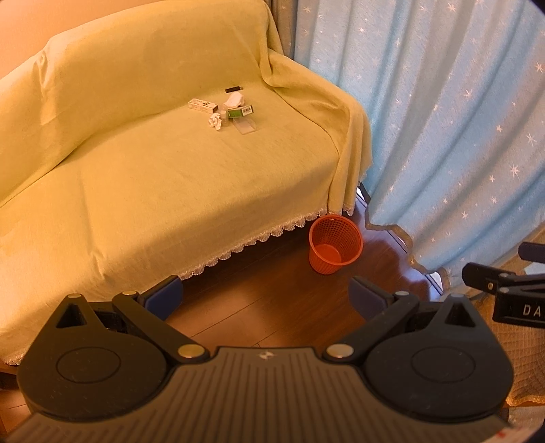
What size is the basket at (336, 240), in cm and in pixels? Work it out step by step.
Real size ~ 21.6 cm
Edge pixels: (336, 215), (336, 271)
Apparent size = 271 - 215 = 56 px
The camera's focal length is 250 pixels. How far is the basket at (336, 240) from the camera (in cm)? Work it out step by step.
Distance from the camera = focal length * real size / apparent size = 250 * 21.6 / 56 = 96.4 cm
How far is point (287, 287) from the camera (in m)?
1.01
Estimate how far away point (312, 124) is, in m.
0.90
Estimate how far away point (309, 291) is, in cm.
100.5
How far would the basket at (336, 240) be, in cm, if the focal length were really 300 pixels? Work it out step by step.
Distance from the camera = focal length * real size / apparent size = 300 * 21.6 / 56 = 115.7 cm
